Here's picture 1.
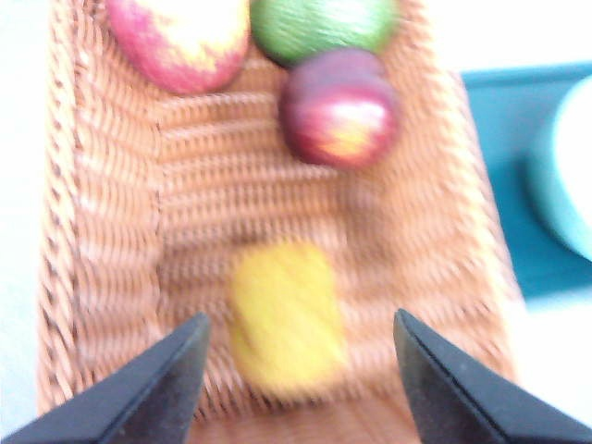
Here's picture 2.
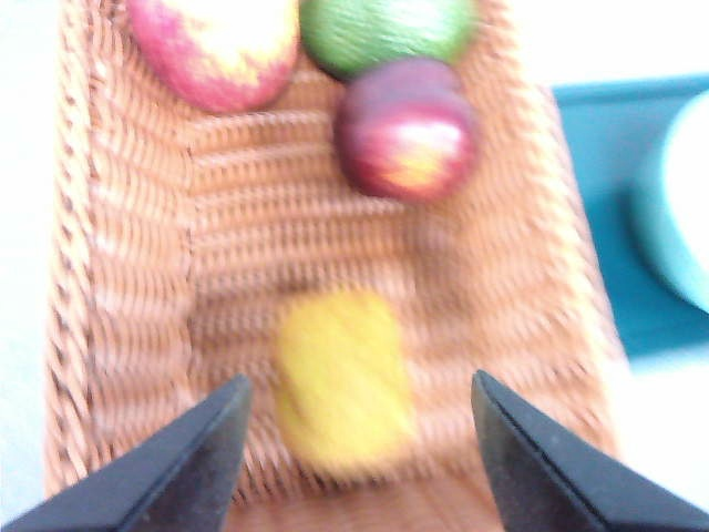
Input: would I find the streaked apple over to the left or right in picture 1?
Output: left
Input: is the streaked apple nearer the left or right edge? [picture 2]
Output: left
